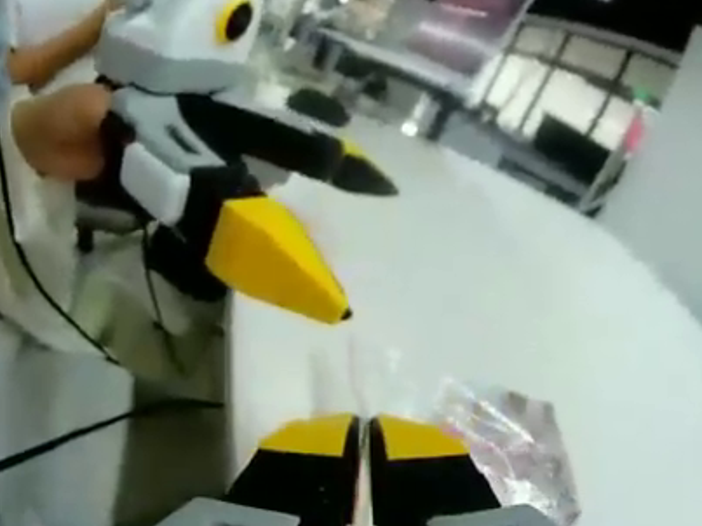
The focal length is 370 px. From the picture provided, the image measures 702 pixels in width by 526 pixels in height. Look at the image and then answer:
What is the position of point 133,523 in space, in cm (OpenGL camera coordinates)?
(-13.8, -16.9, -16.0)

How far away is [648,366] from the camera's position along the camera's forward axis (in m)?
0.316

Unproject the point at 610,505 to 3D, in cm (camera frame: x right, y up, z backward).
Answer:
(14.9, -14.5, -13.9)

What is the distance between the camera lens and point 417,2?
4.182m

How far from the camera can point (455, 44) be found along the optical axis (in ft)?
2.165

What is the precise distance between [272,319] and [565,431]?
0.611ft

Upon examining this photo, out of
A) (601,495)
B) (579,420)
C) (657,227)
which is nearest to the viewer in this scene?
(601,495)

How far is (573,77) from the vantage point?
3.256 m

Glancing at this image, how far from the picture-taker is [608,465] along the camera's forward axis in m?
0.167

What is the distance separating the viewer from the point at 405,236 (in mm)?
305

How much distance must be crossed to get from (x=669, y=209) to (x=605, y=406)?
8.975 feet

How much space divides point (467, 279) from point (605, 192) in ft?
9.272

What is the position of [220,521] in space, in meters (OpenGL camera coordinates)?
(-0.023, -0.047, -0.051)

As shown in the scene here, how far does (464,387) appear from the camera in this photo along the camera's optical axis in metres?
0.186

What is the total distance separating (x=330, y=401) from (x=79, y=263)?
107.6 centimetres

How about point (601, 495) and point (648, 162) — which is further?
point (648, 162)

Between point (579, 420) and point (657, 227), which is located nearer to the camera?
point (579, 420)

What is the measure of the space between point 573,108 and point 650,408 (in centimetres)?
418.1

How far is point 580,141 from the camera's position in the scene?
2850 millimetres

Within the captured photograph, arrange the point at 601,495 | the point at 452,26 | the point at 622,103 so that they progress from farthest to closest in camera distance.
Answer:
the point at 622,103, the point at 452,26, the point at 601,495

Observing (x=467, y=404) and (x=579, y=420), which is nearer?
(x=467, y=404)

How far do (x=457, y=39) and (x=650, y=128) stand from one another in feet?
8.215

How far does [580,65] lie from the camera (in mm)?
3160
